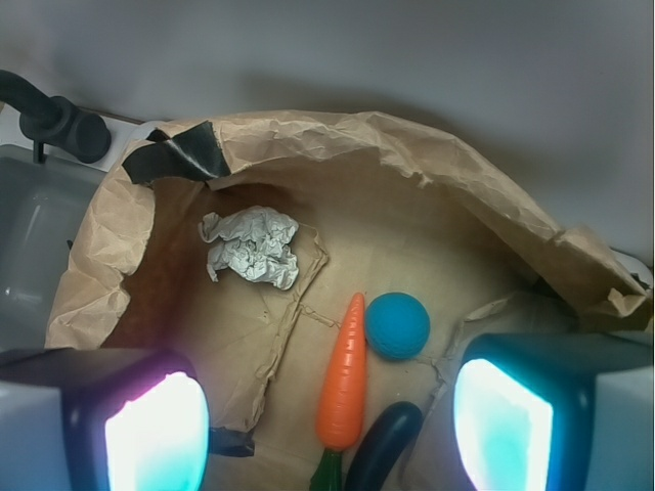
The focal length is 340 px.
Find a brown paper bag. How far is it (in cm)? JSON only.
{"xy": [410, 210], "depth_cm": 21.9}
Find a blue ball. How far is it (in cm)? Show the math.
Location: (396, 317)
Opposite edges: (397, 293), (397, 359)
Span in pixels = 359 - 293 = 66 px
Physical span ≈ 4.0 cm
Depth = focal length · physical span / span in pixels = 340 · 4.0 / 66 = 20.6 cm
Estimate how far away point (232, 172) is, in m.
0.137
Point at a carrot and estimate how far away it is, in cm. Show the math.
Location: (340, 418)
Opposite edges: (323, 390), (364, 393)
Span in pixels = √((364 - 323)² + (393 - 390)²) = 41 px
Physical span ≈ 2.6 cm
Depth = focal length · physical span / span in pixels = 340 · 2.6 / 41 = 21.6 cm
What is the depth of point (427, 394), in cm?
21.9
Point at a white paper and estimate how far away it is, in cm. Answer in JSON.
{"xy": [256, 235], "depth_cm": 20.5}
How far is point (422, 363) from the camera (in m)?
0.223
